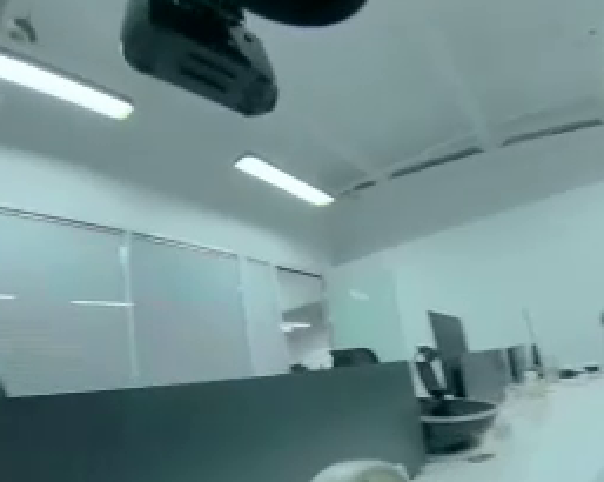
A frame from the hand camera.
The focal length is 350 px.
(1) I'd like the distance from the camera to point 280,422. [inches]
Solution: 15.3in or so.
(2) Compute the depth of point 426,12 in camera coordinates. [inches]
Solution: Roughly 94.4in.
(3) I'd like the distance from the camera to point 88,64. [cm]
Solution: Somewhere near 271.4cm.
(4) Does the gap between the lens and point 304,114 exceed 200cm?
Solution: Yes
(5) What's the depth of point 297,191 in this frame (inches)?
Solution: I'd estimate 138.8in.
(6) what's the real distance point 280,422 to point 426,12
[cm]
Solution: Around 291.3cm, point to point.
